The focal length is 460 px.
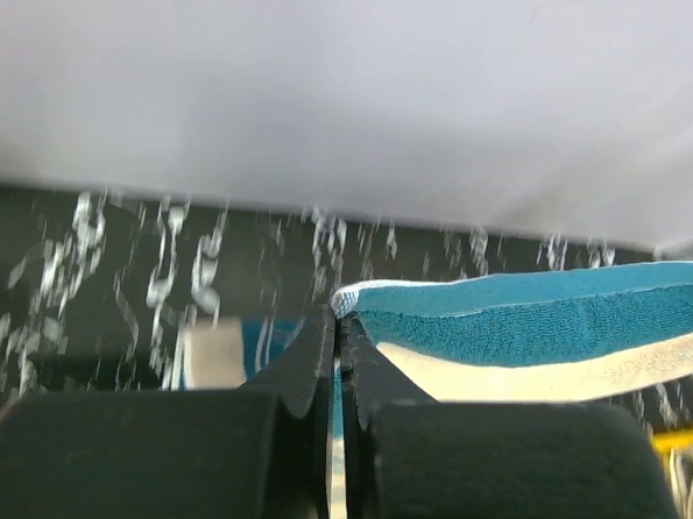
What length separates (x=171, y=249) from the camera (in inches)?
17.08

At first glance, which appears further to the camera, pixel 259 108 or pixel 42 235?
pixel 42 235

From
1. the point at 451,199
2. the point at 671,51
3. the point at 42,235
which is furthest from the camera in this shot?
the point at 451,199

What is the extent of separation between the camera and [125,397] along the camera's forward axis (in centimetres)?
3.4

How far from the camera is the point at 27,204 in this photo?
0.396 m

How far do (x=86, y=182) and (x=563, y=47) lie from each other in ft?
1.351

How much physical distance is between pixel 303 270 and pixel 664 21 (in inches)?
14.02

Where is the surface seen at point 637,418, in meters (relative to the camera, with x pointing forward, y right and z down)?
(0.602, 0.392, 0.214)

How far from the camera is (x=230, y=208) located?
1.554 ft

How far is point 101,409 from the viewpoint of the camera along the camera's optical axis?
0.033m

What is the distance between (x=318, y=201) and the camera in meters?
0.498

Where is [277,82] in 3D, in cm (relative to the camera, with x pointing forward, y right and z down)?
(31.7, -4.8, -12.4)

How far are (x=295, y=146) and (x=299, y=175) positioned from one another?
0.165ft

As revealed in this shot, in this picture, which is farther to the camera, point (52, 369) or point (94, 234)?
point (94, 234)

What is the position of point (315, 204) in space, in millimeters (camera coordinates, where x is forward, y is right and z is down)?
(503, -35, -61)

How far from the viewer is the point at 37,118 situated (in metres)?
0.330

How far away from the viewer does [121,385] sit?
1.230 feet

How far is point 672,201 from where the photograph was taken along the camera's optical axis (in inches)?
22.99

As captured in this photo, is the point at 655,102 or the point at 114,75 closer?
the point at 114,75

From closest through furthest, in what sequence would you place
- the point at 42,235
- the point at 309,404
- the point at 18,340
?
the point at 309,404, the point at 18,340, the point at 42,235

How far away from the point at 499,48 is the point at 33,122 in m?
0.340

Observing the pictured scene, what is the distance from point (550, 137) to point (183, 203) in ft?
1.172

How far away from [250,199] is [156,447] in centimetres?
46.2
